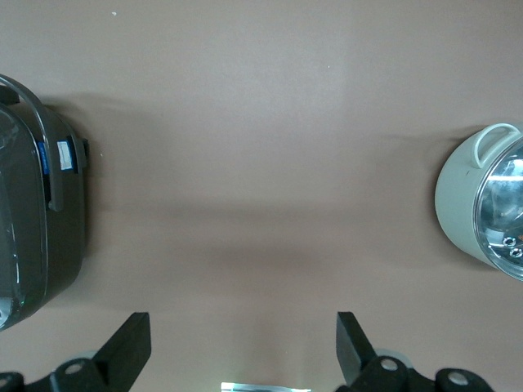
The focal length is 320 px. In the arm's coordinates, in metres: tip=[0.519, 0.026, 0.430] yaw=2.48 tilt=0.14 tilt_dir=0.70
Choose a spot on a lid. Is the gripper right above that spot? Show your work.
Lid: at (22, 218)
Where the gripper would land: (265, 180)
Offset right in the picture ≈ -0.321 m
Offset up in the picture ≈ -0.017 m
Picture right, in the arm's axes = (cos(yaw), sin(yaw)) = (cos(2.48), sin(2.48)) = (-0.789, 0.614)
Picture up, in the arm's axes = (-sin(yaw), cos(yaw)) = (-0.614, -0.789)
Move = offset right * picture right + offset up * picture up = -0.321 * (-0.789, 0.614) + (-0.017) * (-0.614, -0.789) = (0.264, -0.184) m
Target = tip + move = (0.519, 0.026) + (0.264, -0.184) = (0.783, -0.158) m
Distance to move = sqrt(0.264^2 + (-0.184)^2) = 0.322 m
Lined up (within 0.02 m)? 0.322 >= 0.02, so no
